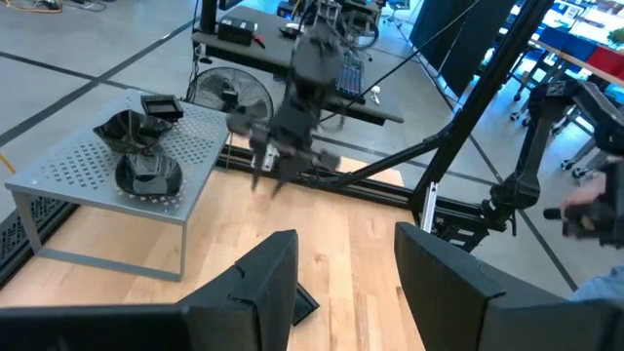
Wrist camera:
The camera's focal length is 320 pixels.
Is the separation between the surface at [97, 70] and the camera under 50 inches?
no

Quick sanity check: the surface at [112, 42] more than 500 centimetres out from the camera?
no

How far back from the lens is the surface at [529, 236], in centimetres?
It's roughly 232.4 centimetres from the lens.

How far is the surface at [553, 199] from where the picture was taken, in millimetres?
2860 millimetres.

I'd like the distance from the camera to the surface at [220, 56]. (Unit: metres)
1.050 metres.

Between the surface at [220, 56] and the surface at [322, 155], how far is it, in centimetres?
Close to 75.9 centimetres.

